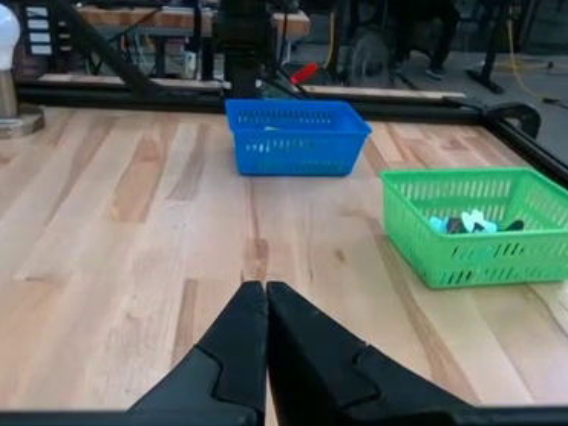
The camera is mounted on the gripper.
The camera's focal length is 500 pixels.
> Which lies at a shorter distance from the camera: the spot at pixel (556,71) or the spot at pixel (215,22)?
the spot at pixel (215,22)
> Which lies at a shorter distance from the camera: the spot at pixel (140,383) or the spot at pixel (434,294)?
the spot at pixel (140,383)
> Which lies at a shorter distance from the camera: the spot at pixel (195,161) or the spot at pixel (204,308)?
the spot at pixel (204,308)
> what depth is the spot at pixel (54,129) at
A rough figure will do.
roughly 627mm
